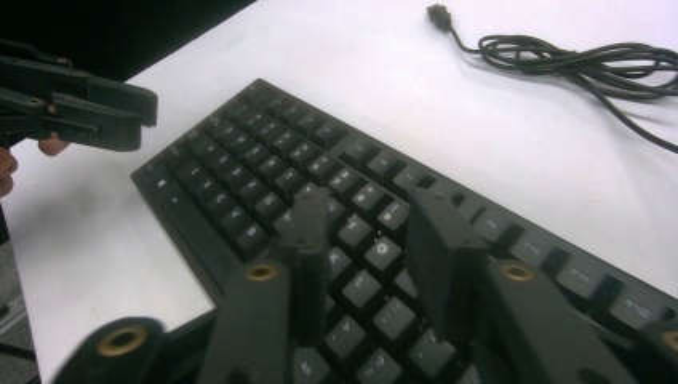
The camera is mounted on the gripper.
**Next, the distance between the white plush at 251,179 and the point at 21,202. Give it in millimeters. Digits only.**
White plush not found

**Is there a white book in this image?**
No

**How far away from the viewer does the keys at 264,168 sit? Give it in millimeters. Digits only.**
217

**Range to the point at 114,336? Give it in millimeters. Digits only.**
58

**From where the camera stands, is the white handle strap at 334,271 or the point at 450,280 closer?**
Not in view

